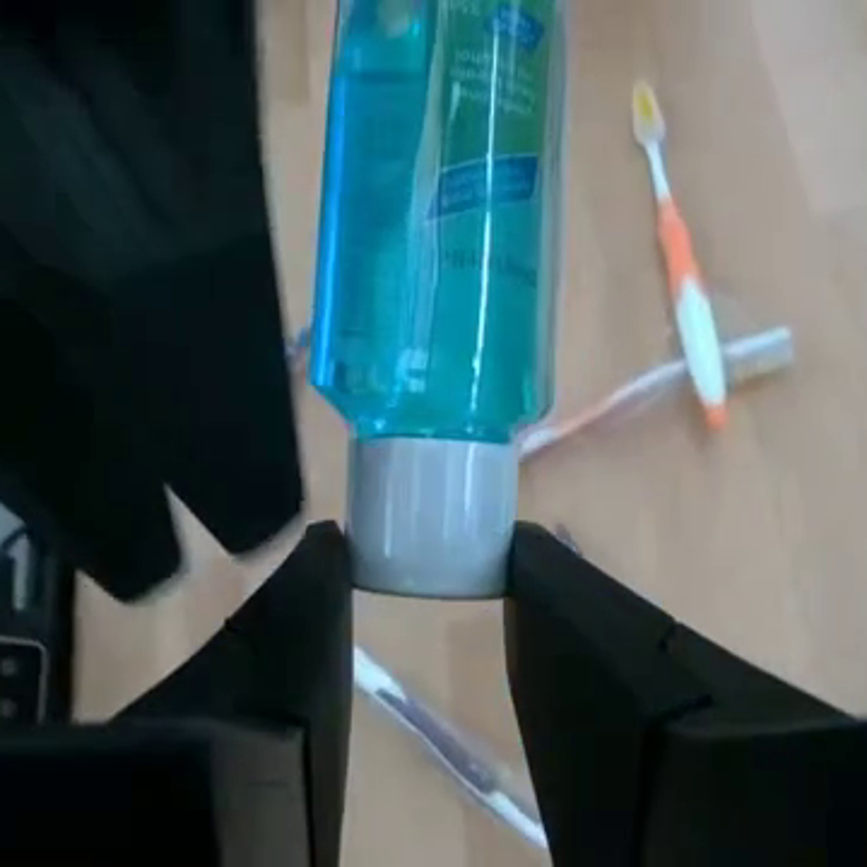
<question>A laser rangefinder at the camera fires one pulse that strikes both the toothbrush at (692, 309) and the bottle at (441, 196). Does the reflection off the toothbrush at (692, 309) come back earlier?</question>
<answer>no</answer>
<question>To push the toothbrush at (692, 309) aside, should the gripper travel along the right or left part of the frame?</question>
<answer>right</answer>
<question>If y coordinates were measured upward from the bottom edge of the photo, which of the toothbrush at (692, 309) or the white cap at (429, 485) would have the larger y?</question>
<answer>the toothbrush</answer>
<question>If the white cap at (429, 485) had been mistakenly moved to exactly where the toothbrush at (692, 309) is, which way would it need to go back in the image, right or left?</question>
<answer>left</answer>
